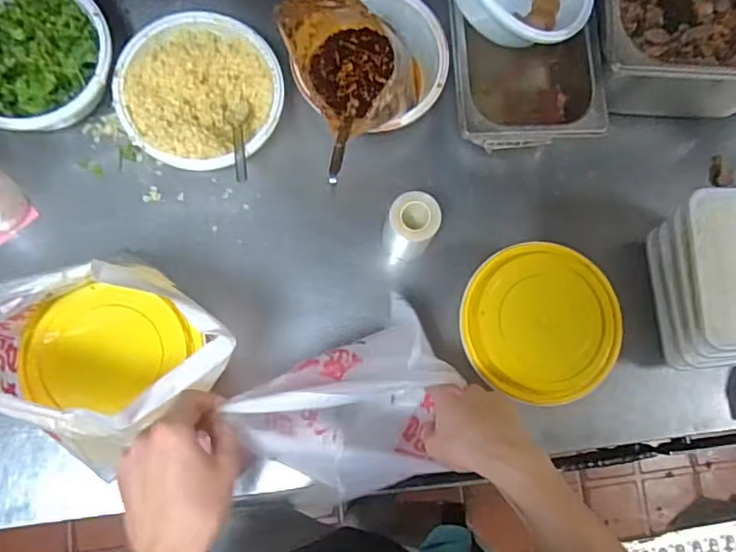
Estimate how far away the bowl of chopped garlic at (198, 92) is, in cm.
63.7
